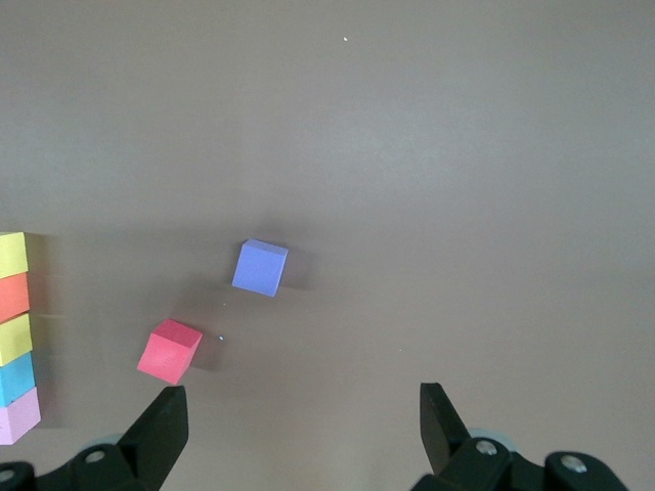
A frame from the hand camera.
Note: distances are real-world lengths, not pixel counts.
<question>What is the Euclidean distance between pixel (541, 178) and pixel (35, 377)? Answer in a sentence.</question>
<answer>The 3D distance between pixel (541, 178) and pixel (35, 377) comes to 84.6cm.</answer>
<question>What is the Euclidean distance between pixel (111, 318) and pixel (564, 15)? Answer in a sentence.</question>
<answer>The 3D distance between pixel (111, 318) and pixel (564, 15) comes to 80.0cm.</answer>
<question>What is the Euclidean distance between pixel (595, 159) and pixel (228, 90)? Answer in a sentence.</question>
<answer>The 3D distance between pixel (595, 159) and pixel (228, 90) comes to 54.4cm.</answer>
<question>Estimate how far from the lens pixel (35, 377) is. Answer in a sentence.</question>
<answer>From where the picture was taken, pixel (35, 377) is about 62.6cm away.</answer>
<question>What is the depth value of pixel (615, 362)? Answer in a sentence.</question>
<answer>From the look of it, pixel (615, 362) is 63.3cm from the camera.</answer>
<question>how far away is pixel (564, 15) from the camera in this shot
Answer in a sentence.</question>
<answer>The camera's distance to pixel (564, 15) comes out to 54.8cm.</answer>
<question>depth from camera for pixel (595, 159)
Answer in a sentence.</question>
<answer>Seen from the camera, pixel (595, 159) lies at a depth of 58.0cm.</answer>
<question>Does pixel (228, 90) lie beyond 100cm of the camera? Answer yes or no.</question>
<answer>No</answer>
